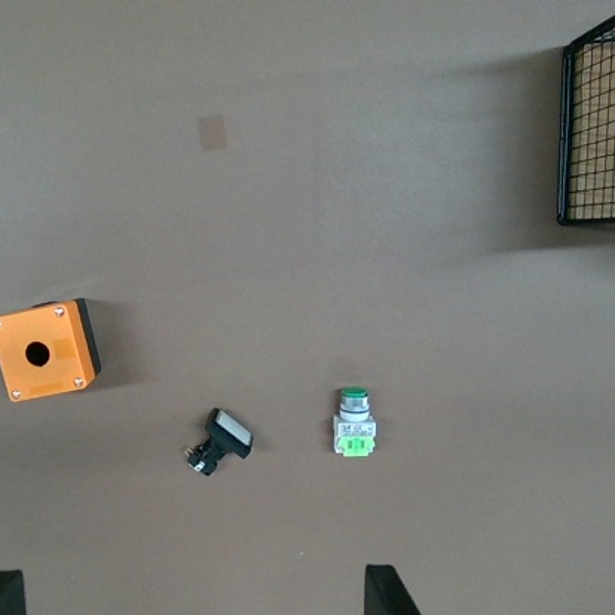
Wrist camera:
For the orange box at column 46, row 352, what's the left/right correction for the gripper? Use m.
Left by 0.159 meters.

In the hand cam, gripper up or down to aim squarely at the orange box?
Up.

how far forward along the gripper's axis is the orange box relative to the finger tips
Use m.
About 0.355 meters.

